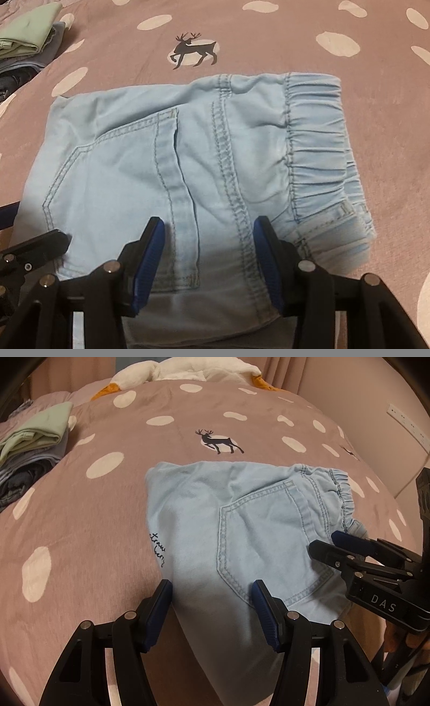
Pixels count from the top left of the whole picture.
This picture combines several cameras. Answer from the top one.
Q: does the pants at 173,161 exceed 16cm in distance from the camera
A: No.
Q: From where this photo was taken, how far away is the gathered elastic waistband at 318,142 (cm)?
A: 10.4
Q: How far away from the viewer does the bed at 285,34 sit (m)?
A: 0.262
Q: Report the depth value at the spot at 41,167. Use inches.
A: 5.7
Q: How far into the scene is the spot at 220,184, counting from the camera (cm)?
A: 12.0
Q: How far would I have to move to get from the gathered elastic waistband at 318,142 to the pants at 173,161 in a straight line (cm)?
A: 7.9
